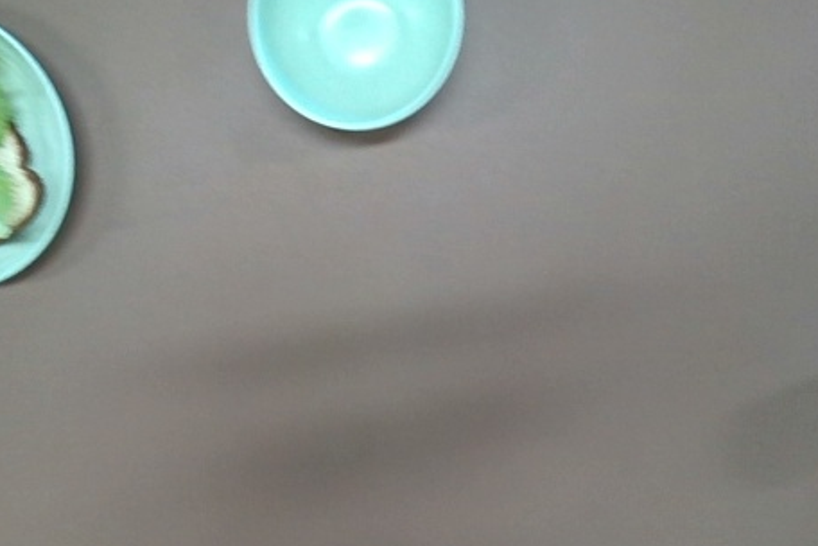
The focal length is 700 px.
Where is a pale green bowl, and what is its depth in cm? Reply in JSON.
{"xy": [352, 6], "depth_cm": 47.6}
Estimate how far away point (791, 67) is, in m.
0.494
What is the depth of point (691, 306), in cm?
53.6
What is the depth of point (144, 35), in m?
0.493
